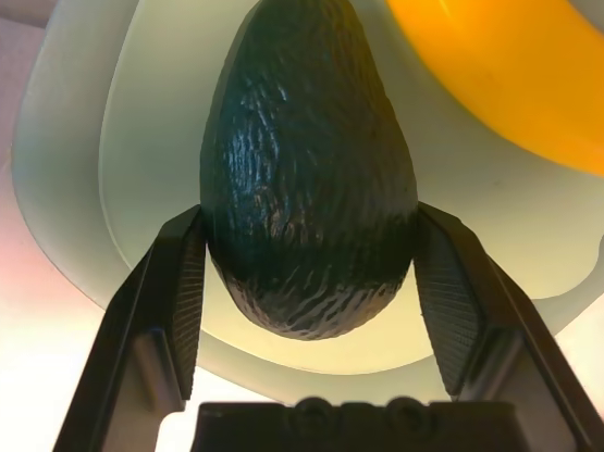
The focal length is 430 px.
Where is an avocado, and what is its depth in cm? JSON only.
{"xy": [307, 159], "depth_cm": 9.6}
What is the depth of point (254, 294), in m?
0.106
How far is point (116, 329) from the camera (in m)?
0.079
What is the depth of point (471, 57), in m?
0.121
